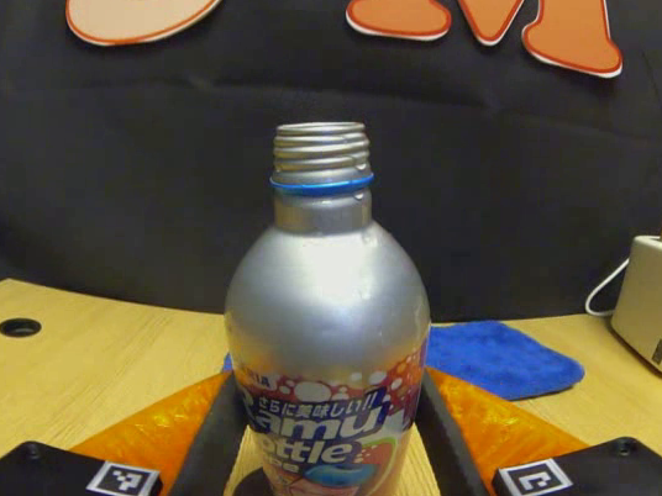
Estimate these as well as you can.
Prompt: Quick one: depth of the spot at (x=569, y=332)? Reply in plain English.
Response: I'd estimate 480 millimeters.

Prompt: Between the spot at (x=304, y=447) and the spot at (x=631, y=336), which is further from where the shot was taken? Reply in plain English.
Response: The spot at (x=631, y=336), by depth.

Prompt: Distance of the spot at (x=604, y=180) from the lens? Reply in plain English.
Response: 458 millimeters, roughly.

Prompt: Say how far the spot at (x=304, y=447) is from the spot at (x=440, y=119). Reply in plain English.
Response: 384 millimeters

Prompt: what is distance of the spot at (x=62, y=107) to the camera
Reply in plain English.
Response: 357 millimeters, roughly.

